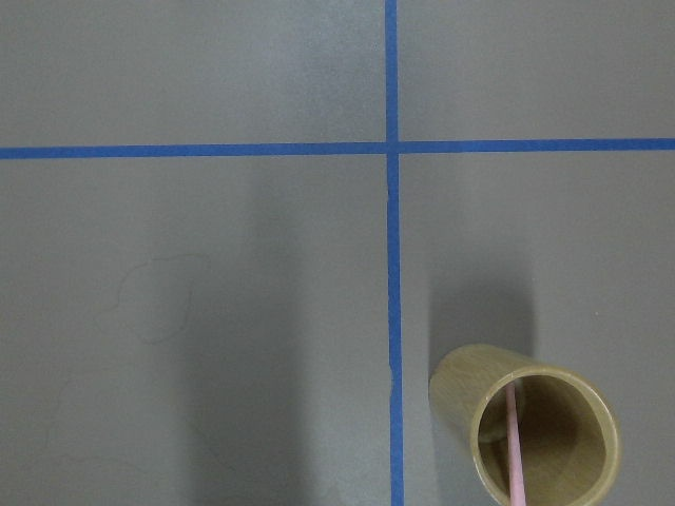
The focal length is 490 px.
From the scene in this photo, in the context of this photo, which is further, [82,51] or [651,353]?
[82,51]

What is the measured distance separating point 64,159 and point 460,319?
0.359 metres

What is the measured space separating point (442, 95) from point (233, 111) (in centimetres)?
17.8

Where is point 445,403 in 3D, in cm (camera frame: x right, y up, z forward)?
(7.1, -10.1, 32.5)

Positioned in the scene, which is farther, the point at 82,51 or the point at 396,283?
the point at 82,51

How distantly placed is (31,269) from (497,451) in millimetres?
400

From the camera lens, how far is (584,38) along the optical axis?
1.361 feet

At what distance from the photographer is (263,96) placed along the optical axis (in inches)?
16.43

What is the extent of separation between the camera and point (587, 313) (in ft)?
1.288

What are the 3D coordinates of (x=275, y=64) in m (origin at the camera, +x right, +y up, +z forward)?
(-0.054, 0.161, 0.420)

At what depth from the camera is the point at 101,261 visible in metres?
0.407

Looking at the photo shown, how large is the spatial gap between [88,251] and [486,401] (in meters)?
0.333

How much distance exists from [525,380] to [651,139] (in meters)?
0.226

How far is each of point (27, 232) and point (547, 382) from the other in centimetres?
42.7

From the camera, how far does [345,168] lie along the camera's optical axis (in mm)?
410

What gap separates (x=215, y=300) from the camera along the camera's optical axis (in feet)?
1.316

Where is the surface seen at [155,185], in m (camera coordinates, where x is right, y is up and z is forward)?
(-0.155, 0.056, 0.412)

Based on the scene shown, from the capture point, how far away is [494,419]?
380 millimetres

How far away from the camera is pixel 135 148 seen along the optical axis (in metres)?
0.416

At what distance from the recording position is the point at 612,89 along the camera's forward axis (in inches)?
16.14

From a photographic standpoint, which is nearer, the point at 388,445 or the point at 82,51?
the point at 388,445
